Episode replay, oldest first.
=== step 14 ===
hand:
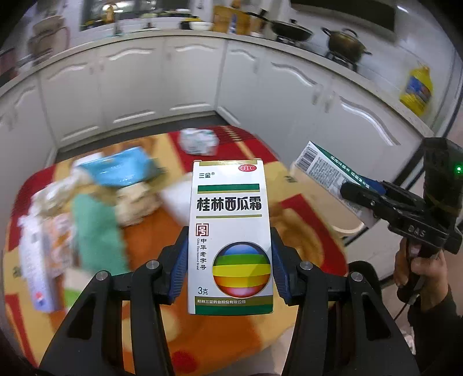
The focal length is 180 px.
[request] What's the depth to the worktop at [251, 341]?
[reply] approximately 137 millimeters
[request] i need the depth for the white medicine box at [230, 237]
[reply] approximately 101 millimeters
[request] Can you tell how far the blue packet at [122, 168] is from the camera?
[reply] approximately 199 millimeters
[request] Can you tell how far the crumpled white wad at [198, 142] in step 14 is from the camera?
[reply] approximately 295 millimeters
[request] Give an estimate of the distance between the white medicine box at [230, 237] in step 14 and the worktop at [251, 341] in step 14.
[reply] approximately 141 millimeters
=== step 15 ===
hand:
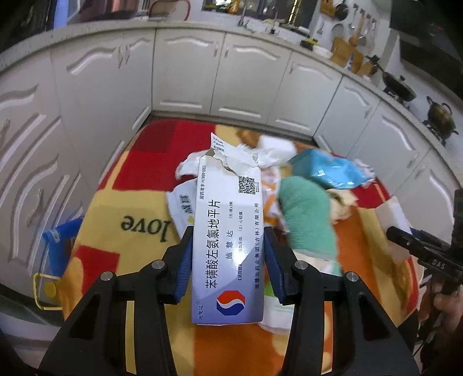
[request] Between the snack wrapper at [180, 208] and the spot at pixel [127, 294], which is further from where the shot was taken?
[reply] the snack wrapper at [180, 208]
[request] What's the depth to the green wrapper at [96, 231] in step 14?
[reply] approximately 151 millimeters
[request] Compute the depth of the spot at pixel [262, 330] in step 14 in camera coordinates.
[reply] approximately 147 millimeters
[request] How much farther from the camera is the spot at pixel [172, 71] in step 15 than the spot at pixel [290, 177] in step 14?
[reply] 660 millimeters
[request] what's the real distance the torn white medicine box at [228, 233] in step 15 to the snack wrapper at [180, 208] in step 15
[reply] approximately 86 millimeters
